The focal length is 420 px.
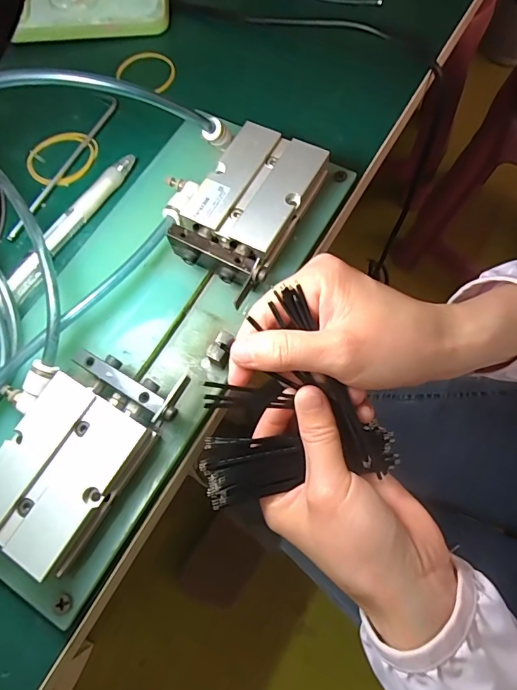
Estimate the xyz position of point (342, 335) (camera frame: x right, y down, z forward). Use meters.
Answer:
(0.038, -0.004, 0.191)

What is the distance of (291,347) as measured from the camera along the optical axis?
0.193 metres

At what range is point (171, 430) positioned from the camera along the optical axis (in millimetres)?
213

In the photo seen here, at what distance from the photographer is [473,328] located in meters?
0.205

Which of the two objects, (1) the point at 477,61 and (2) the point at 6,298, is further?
(1) the point at 477,61

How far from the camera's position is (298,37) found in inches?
12.16

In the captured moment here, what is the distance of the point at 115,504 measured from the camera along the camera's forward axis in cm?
20.0

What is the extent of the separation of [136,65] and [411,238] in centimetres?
93.6

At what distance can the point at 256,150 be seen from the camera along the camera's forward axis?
24.2 centimetres

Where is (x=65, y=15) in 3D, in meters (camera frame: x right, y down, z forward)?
(-0.146, -0.249, 0.320)

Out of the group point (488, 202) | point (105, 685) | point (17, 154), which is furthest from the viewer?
point (488, 202)

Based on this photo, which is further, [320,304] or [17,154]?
[17,154]

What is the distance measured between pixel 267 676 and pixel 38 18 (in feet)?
3.530

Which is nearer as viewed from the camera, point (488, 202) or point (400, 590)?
point (400, 590)

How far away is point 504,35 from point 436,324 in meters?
1.416

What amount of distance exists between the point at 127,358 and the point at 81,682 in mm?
853

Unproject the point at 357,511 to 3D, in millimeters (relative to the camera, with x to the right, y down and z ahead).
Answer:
(44, 75, 191)

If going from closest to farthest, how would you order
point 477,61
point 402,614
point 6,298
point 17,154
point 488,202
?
point 402,614, point 6,298, point 17,154, point 488,202, point 477,61

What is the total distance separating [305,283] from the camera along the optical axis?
0.205m

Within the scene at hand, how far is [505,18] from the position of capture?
44.58 inches

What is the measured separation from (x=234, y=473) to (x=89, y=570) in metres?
0.079

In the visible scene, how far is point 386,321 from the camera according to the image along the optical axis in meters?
0.195

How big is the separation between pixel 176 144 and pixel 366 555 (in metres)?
0.249
